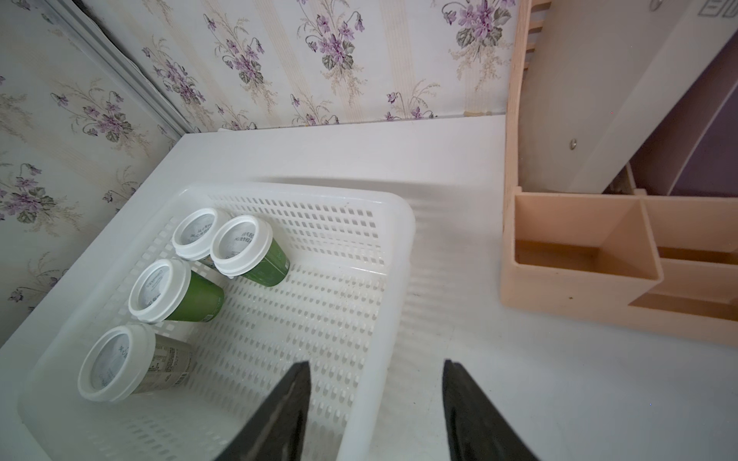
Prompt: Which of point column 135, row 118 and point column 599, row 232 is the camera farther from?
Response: point column 135, row 118

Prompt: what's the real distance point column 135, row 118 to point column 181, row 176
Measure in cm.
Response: 22.0 centimetres

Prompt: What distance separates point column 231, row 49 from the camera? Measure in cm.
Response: 52.3 centimetres

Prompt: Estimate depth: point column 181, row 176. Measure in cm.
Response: 59.4 centimetres

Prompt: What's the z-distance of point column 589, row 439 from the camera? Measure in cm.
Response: 19.8 centimetres

